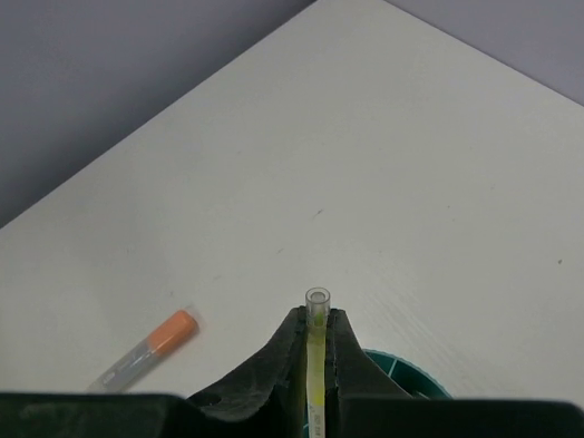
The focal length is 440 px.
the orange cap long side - 46mm
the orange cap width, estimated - 25mm
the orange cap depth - 406mm
